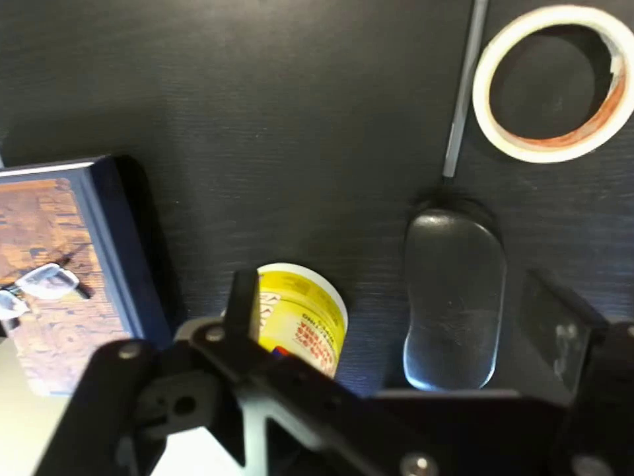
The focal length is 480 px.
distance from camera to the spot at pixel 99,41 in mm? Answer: approx. 376 millimeters
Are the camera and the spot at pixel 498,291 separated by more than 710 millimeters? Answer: nope
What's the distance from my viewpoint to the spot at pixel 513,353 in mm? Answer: approx. 416 millimeters
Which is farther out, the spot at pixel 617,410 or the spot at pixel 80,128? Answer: the spot at pixel 80,128
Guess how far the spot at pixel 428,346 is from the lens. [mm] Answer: approx. 380 millimeters
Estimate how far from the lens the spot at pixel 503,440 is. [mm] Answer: approx. 86 millimeters
